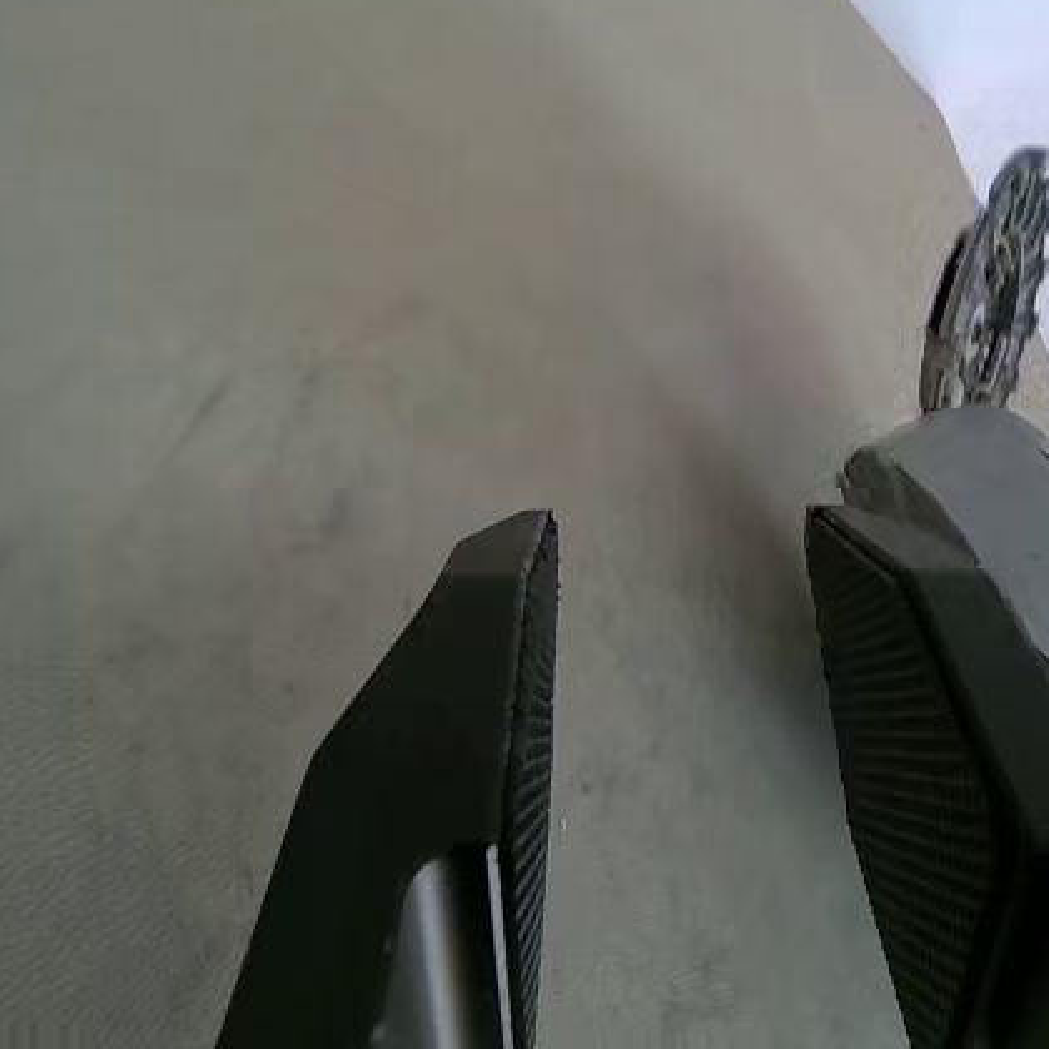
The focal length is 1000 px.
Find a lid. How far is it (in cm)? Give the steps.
Pixel: (990, 301)
Endpoints: (969, 404), (1011, 154)
Apparent size = sqrt((1011 - 969)**2 + (404 - 154)**2) = 254 px
True size ~ 6.1 cm
Depth = focal length * true size / apparent size = 1000 * 6.1 / 254 = 24.0 cm
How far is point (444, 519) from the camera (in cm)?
16.0
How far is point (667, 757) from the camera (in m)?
0.17
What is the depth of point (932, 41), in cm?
72.6
